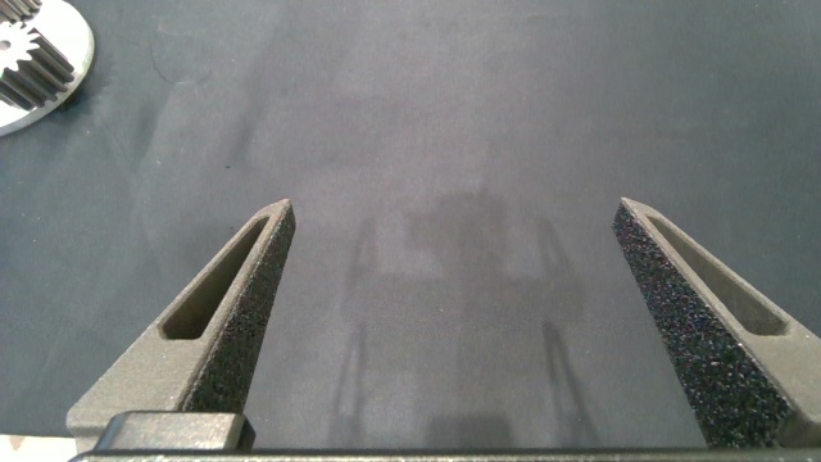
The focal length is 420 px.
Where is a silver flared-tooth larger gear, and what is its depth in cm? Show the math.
Location: (35, 68)
Opposite edges: (37, 30), (37, 107)
Span in pixels = 107 - 30 = 77 px
True span ≈ 5.3 cm
Depth = focal length · true span / span in pixels = 420 · 5.3 / 77 = 28.9 cm
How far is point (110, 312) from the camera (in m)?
0.240
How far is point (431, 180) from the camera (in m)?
0.262
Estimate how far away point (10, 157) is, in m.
0.288
